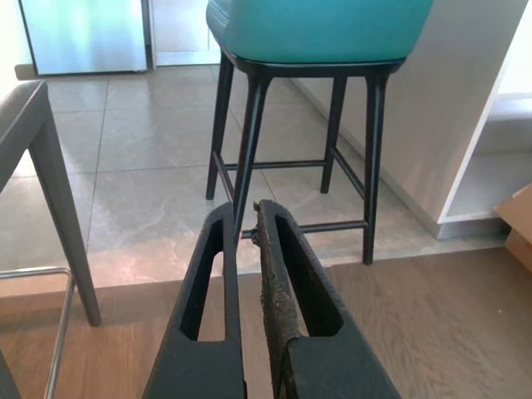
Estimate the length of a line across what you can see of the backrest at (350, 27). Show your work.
Physical size ~ 36.7 cm
Opposite edges: (228, 27), (422, 27)
Apparent size = 422 - 228 = 194 px
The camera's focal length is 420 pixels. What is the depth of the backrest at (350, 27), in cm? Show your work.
Distance from the camera = focal length * physical size / apparent size = 420 * 36.7 / 194 = 79.5 cm
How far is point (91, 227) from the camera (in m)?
1.285
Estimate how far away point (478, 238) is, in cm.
125.1
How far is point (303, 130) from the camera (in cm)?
185.6
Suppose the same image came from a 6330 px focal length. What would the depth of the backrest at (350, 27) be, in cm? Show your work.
Distance from the camera = focal length * physical size / apparent size = 6330 * 36.7 / 194 = 1197.5 cm
